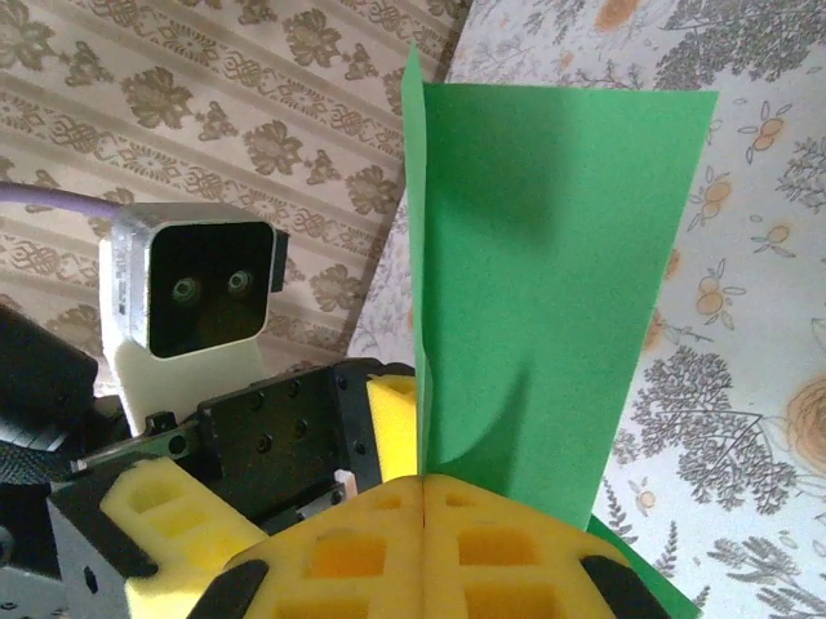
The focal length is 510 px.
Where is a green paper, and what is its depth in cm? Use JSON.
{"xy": [551, 190], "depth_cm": 8.6}
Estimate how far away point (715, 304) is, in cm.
24.7
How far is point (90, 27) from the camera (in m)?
0.524
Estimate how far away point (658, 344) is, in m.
0.268
